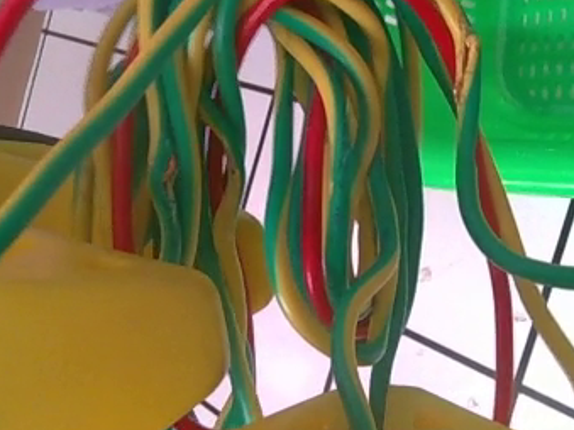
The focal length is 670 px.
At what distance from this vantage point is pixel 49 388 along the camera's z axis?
7.7 cm

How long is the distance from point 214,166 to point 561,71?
0.234 m

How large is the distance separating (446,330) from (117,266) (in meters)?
0.265

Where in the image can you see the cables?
(307, 104)

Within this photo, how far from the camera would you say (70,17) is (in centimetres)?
58.7

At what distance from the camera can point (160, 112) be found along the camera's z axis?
0.342 feet

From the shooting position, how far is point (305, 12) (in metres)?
0.100

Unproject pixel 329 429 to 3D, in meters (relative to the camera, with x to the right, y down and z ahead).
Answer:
(0.005, 0.025, 0.079)

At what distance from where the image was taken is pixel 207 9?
3.78 inches

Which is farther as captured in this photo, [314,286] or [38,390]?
[314,286]

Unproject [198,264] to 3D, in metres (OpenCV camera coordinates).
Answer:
(-0.014, 0.008, 0.112)

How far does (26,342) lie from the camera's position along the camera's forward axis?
0.075 meters

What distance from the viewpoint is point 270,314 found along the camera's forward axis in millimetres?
406

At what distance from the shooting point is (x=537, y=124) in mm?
292

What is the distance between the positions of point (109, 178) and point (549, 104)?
9.48 inches

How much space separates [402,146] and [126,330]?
51 millimetres

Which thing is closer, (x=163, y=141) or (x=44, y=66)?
(x=163, y=141)
